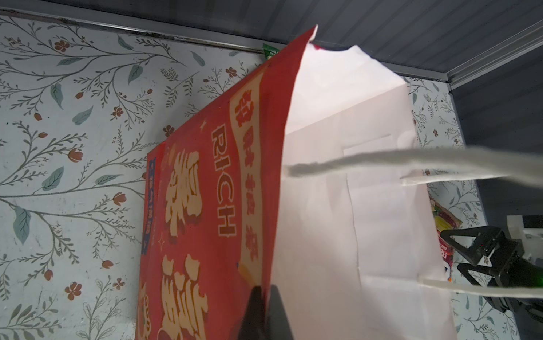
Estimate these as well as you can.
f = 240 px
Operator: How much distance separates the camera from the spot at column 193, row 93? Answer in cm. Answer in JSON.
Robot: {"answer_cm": 37.9}
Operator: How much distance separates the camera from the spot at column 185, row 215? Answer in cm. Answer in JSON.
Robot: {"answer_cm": 14.7}
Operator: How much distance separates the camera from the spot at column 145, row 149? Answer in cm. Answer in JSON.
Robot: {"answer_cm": 33.6}
